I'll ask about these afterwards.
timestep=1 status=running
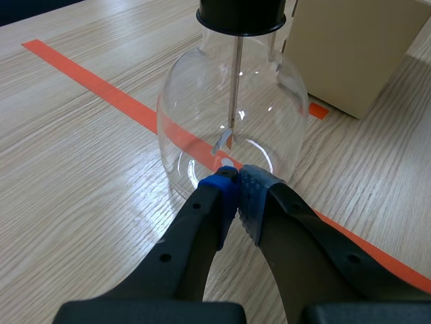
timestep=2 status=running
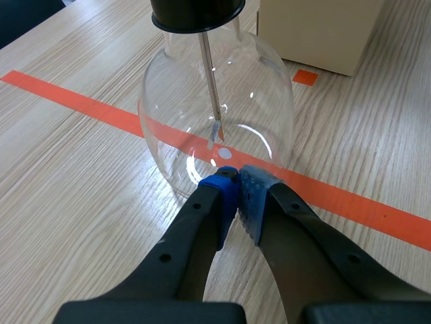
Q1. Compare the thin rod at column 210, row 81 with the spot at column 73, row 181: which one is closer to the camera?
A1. The thin rod at column 210, row 81

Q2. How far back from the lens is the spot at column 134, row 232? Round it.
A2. 18 cm

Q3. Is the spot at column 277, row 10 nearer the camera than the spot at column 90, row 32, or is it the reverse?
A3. The spot at column 277, row 10

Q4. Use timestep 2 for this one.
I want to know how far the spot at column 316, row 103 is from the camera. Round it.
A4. 23 cm

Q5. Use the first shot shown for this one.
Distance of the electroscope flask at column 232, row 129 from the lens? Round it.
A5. 13 cm

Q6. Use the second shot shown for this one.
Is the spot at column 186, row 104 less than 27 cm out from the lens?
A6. Yes

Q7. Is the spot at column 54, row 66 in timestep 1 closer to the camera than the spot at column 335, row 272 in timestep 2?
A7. No

